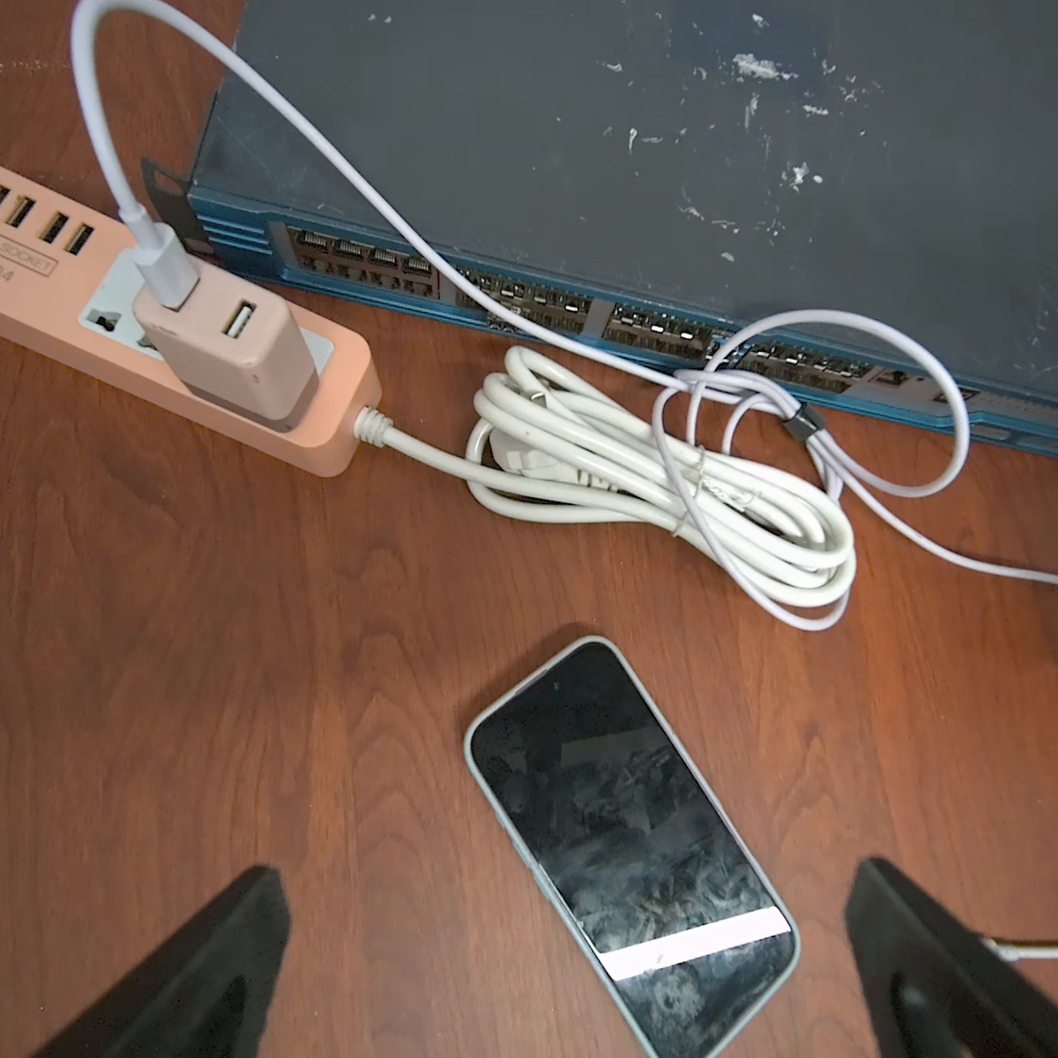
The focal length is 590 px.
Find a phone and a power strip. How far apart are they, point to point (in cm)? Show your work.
Phone: pixel (642, 865), depth ~ 23.3 cm
Power strip: pixel (18, 255), depth ~ 21.4 cm
Difference in the image plane ~ 31.4 cm
Depth difference = 23.3 - 21.4 = 1.9 cm
Distance = sqrt(difference in the image plane**2 + depth difference**2) = sqrt(31.4**2 + 1.9**2) = 31.5 cm
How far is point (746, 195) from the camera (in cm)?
25.9
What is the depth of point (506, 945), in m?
0.23
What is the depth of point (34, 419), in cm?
23.2
